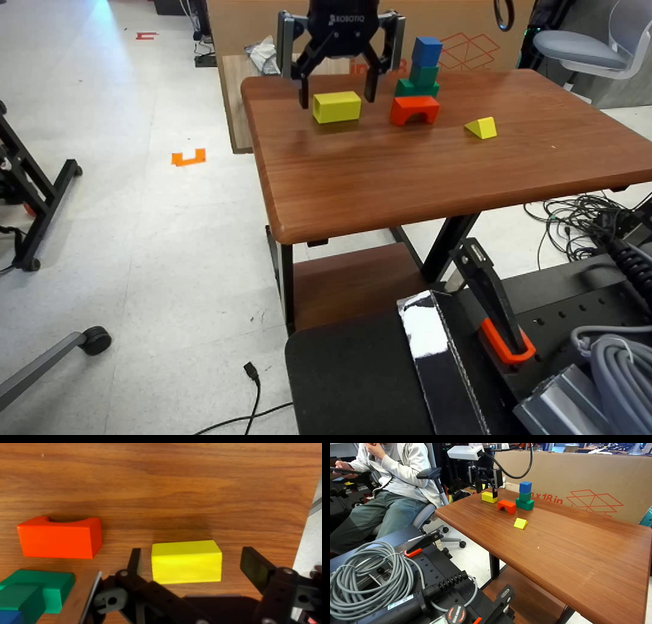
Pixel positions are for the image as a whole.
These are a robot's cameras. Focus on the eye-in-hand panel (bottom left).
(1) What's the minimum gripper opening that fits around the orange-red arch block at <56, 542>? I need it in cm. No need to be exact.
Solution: I'd say 3 cm.
